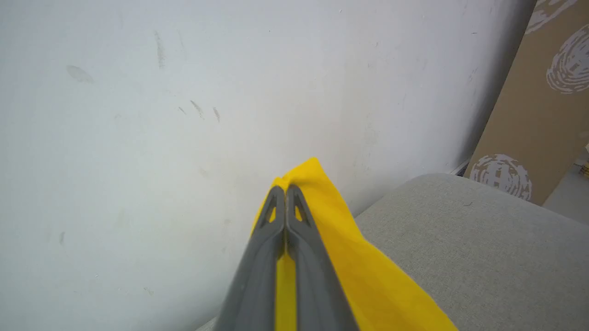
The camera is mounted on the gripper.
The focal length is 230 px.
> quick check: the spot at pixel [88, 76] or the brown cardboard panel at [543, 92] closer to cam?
spot at pixel [88, 76]
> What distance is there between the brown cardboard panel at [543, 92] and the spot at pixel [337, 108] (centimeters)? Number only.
66.5
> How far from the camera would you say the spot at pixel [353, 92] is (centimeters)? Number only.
35.9
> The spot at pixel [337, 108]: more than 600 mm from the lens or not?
no
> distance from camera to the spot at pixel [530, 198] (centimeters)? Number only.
69.9
